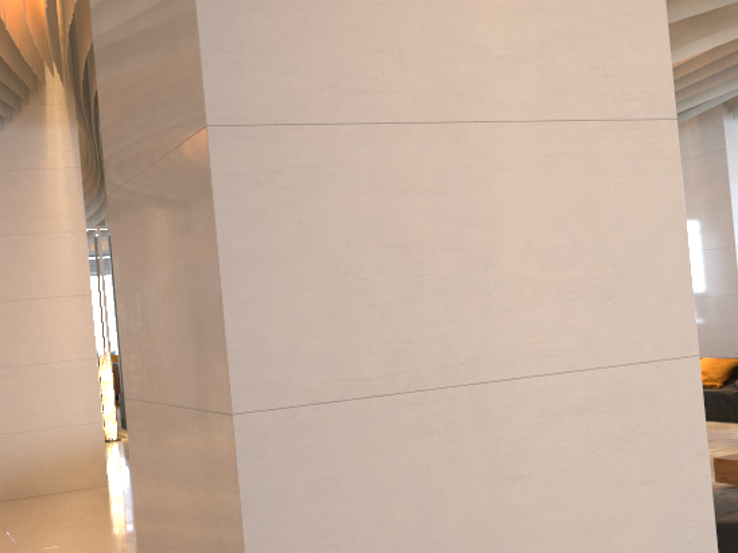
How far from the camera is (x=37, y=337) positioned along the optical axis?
11.8m

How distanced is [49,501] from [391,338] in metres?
9.20

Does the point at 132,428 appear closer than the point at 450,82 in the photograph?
No

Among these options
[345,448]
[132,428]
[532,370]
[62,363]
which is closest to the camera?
[345,448]

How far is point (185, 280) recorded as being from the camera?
2907mm

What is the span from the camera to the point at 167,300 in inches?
122

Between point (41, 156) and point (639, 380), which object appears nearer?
point (639, 380)

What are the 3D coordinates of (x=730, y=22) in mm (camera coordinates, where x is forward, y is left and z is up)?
(9894, -3058, 2159)

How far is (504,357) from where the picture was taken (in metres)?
2.85

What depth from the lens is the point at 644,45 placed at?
10.0 feet

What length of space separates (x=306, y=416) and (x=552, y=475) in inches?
25.5

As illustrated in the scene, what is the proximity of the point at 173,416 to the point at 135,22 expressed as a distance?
1036mm

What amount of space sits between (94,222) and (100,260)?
2.97 ft

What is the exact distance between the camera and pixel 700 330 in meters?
15.7

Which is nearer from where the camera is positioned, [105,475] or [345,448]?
[345,448]

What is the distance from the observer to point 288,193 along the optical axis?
2.68m

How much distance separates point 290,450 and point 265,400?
0.40 ft

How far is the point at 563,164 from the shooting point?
2.95 metres

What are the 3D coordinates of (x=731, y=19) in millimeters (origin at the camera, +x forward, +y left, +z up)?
(9879, -3065, 2178)

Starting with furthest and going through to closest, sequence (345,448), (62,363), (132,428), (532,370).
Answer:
1. (62,363)
2. (132,428)
3. (532,370)
4. (345,448)

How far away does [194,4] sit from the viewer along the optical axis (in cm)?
264

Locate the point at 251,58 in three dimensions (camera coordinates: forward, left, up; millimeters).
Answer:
(2668, 256, 480)

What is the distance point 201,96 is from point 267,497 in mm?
882
